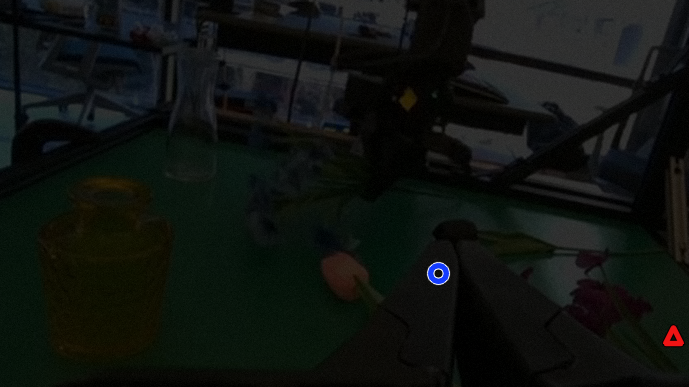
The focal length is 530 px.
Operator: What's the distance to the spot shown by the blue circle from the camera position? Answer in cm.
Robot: 8.5
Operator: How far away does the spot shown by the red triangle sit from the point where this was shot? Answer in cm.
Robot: 47.2
